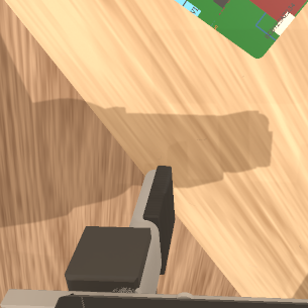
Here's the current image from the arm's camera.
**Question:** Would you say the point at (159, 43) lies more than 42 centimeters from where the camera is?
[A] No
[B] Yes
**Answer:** A

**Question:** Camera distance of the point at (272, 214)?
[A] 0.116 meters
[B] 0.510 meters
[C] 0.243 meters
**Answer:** C

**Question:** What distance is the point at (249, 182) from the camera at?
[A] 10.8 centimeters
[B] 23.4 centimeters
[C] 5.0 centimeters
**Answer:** B

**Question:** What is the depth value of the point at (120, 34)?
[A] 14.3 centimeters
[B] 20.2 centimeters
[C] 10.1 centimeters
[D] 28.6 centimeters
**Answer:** B

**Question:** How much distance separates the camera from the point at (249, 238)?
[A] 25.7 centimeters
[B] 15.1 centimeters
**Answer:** A

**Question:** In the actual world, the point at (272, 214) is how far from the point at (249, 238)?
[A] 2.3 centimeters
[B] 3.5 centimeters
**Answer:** A

